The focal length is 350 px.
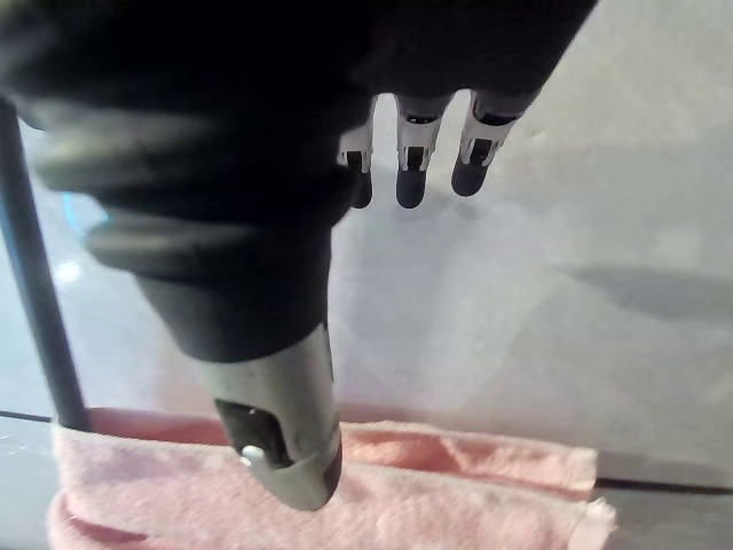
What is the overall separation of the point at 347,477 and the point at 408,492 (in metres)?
0.044

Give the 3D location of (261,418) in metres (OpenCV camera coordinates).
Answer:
(-0.018, 0.025, 0.065)

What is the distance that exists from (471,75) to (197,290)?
0.201 feet

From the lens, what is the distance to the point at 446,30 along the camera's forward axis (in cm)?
5.1

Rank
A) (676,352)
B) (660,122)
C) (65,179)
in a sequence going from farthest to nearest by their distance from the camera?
1. (676,352)
2. (660,122)
3. (65,179)

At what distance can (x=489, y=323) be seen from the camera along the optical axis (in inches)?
8.51

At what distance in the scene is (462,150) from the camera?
0.431 feet

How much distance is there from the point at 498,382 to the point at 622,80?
180 mm

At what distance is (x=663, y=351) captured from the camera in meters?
0.220

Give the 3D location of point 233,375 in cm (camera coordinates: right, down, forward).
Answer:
(-2.2, 1.5, 6.1)

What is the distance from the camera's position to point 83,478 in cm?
23.1

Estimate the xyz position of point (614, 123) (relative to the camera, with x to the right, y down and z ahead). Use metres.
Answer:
(0.128, -0.082, 0.171)

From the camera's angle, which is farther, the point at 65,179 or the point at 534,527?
the point at 534,527

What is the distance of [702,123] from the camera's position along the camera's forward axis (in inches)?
6.65

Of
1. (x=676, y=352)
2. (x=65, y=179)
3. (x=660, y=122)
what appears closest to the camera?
(x=65, y=179)

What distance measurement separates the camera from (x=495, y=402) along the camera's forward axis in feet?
0.785

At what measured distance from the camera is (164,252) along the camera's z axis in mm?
49

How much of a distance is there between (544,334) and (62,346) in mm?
292

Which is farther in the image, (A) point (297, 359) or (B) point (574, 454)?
(B) point (574, 454)

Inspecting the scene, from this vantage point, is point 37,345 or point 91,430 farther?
point 91,430

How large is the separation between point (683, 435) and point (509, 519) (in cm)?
14.3

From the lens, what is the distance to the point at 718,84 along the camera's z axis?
162 mm
